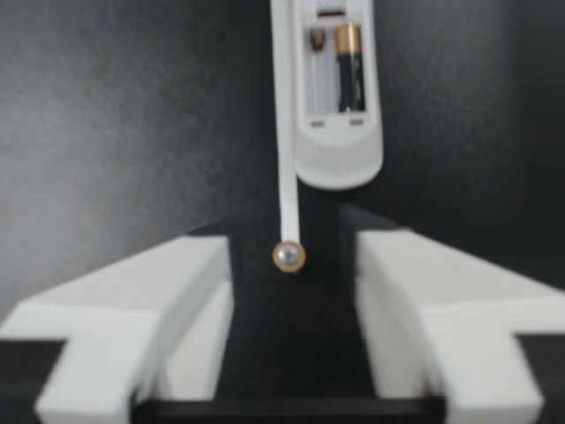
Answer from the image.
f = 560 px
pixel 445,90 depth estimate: 310 millimeters.
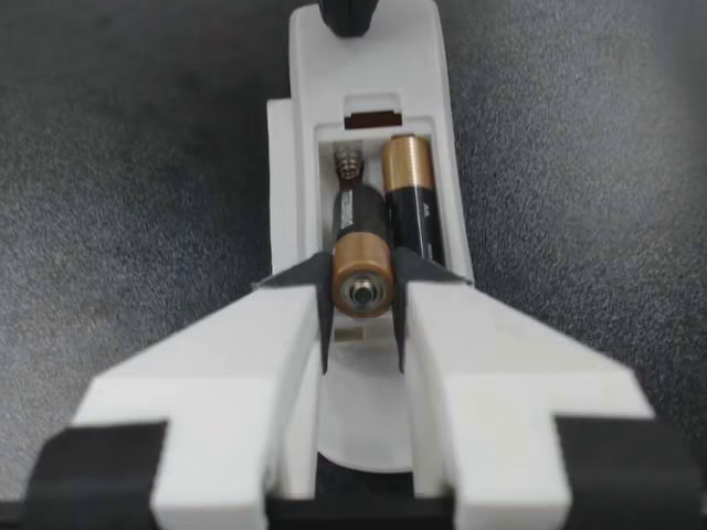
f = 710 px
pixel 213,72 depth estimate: 229 millimeters.
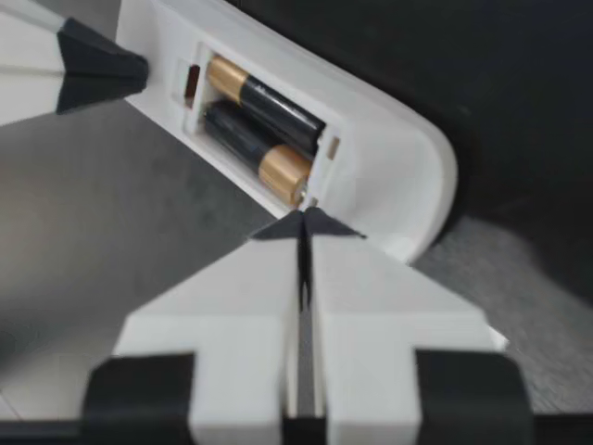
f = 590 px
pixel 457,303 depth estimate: 71 millimeters.
